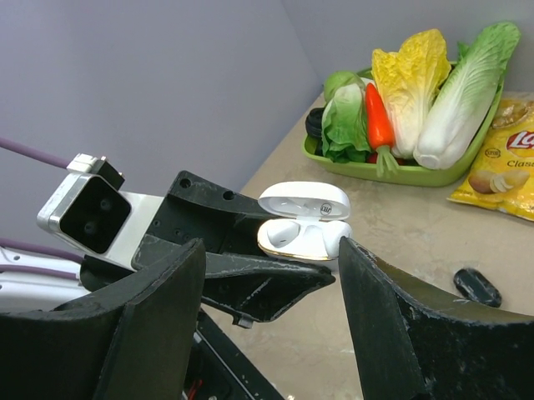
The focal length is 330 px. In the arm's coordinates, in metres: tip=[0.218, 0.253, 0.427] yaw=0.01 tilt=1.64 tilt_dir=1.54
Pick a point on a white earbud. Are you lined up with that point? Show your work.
White earbud: at (282, 231)
Where the gripper would land if it went straight down: (303, 278)
Error right in the image ≈ -0.003 m
Error up in the image ≈ 0.022 m
Image right, in the arm's axes = (cos(yaw), sin(yaw)) = (cos(0.01), sin(0.01)) = (1.000, 0.010)
Image up, in the arm's axes = (-sin(yaw), cos(yaw)) = (-0.010, 1.000)
Move = error right × image right + error up × image up = -0.003 × (1.000, 0.010) + 0.022 × (-0.010, 1.000) = (-0.003, 0.022) m
New position = tip + move = (0.218, 0.253) + (-0.003, 0.022) = (0.215, 0.275) m
Length of the move = √((-0.003)² + 0.022²) = 0.022 m
Lined up (within 0.02 m)? 0.022 ≥ 0.02, so no
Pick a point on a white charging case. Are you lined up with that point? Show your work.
White charging case: at (309, 203)
Where the gripper would land if it went straight down: (303, 278)
Error right in the image ≈ 0.014 m
Error up in the image ≈ 0.031 m
Image right, in the arm's axes = (cos(yaw), sin(yaw)) = (cos(0.01), sin(0.01)) = (1.000, 0.010)
Image up, in the arm's axes = (-sin(yaw), cos(yaw)) = (-0.010, 1.000)
Move = error right × image right + error up × image up = 0.014 × (1.000, 0.010) + 0.031 × (-0.010, 1.000) = (0.014, 0.031) m
New position = tip + move = (0.218, 0.253) + (0.014, 0.031) = (0.232, 0.284) m
Length of the move = √(0.014² + 0.031²) = 0.034 m
Lined up (within 0.02 m)? 0.034 ≥ 0.02, so no
